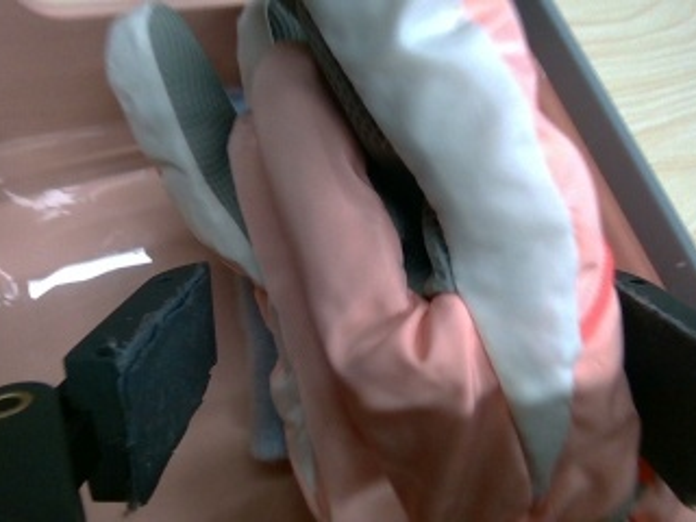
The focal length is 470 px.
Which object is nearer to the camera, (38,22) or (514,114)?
(514,114)

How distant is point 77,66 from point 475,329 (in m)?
0.140

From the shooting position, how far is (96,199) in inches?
6.50

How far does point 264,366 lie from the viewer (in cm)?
16.3

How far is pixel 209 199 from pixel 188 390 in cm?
3.6

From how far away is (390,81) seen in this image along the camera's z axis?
0.202 ft

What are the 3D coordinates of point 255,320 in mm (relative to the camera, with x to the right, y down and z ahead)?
(-33, 21, 168)

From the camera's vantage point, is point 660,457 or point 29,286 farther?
point 29,286

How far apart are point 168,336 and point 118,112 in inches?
4.78

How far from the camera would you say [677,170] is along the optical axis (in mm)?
281

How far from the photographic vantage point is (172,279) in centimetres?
8.5

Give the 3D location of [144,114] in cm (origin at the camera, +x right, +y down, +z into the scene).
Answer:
(-3.7, -2.7, 8.5)

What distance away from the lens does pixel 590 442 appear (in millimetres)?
69

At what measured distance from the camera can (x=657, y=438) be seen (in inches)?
2.87

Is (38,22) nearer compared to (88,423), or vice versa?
(88,423)

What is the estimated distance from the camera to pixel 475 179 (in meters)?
0.063

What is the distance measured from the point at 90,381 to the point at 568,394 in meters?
0.066

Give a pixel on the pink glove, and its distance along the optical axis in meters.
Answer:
[401, 327], 0.067 meters
